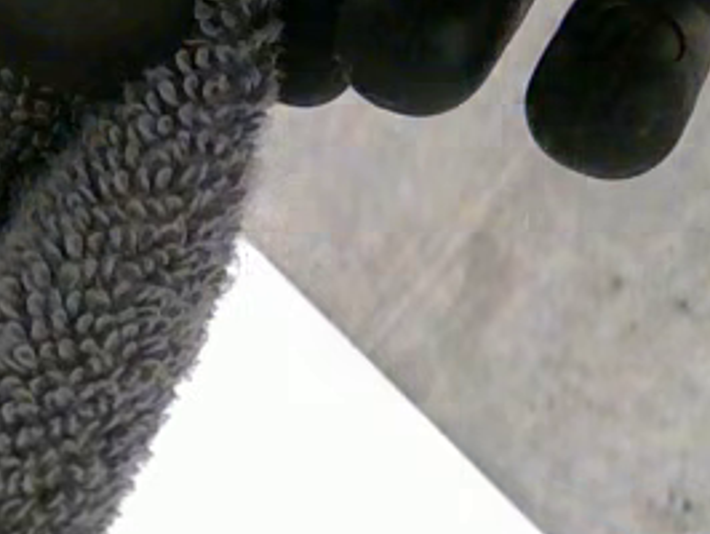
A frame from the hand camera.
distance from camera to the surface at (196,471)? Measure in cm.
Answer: 52.3
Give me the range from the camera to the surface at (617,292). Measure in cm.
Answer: 65.3
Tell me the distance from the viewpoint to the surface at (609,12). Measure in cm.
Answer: 11.1
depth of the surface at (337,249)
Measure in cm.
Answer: 74.0
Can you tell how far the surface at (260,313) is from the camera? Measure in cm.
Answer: 69.1
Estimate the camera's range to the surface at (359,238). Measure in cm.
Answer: 73.1
